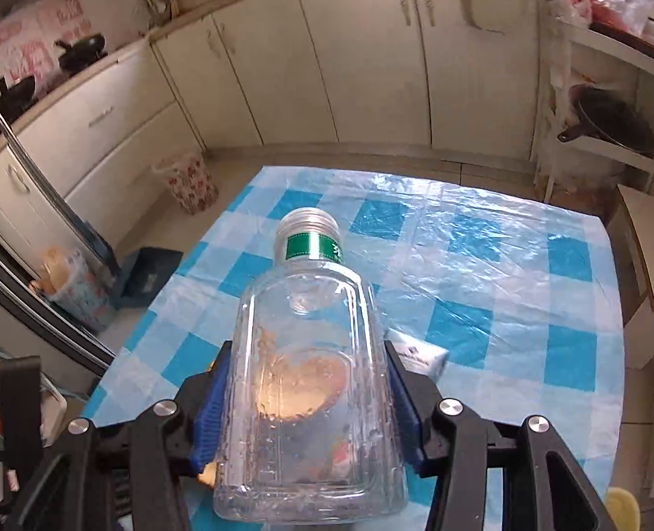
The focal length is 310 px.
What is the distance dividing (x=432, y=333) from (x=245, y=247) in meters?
0.227

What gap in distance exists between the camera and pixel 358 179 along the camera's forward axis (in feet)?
1.275

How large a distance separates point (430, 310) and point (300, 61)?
101.3 centimetres

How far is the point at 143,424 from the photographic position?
61mm

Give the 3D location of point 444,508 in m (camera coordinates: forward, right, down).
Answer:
(0.042, 0.023, 0.046)

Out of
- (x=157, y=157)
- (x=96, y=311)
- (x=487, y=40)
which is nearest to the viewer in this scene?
(x=487, y=40)

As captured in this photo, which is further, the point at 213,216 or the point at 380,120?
the point at 213,216

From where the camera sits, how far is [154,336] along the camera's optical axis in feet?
0.964

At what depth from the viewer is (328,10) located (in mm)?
720

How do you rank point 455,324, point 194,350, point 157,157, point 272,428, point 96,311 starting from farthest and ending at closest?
point 157,157 → point 96,311 → point 194,350 → point 455,324 → point 272,428

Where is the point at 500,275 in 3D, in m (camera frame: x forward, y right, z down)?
(0.257, 0.164, 0.009)

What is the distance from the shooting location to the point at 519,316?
0.749ft

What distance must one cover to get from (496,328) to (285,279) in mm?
207

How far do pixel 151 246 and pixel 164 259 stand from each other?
160 mm

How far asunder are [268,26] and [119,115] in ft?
2.263

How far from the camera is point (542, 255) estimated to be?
258 mm

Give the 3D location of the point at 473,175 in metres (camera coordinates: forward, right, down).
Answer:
(0.981, 0.526, -0.323)

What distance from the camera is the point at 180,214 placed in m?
1.221

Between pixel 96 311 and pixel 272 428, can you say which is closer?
pixel 272 428

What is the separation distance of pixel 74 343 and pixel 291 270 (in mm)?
621

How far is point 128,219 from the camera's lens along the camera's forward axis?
1.104 m

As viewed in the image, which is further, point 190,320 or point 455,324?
point 190,320

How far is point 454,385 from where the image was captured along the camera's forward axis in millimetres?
209
